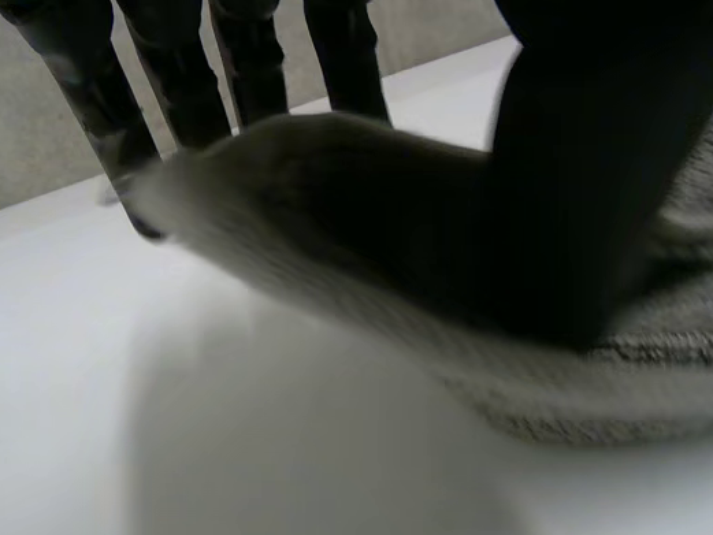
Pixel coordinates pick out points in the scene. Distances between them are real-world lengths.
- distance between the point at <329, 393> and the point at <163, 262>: 17 cm.
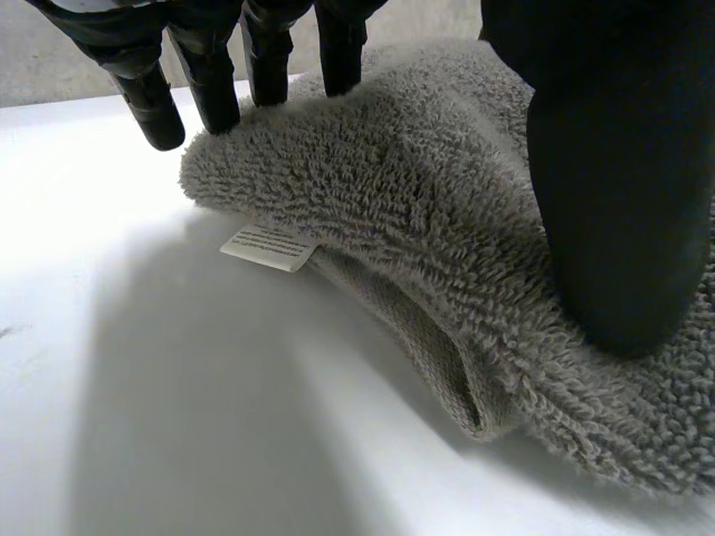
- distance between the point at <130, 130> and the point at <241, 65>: 23 cm.
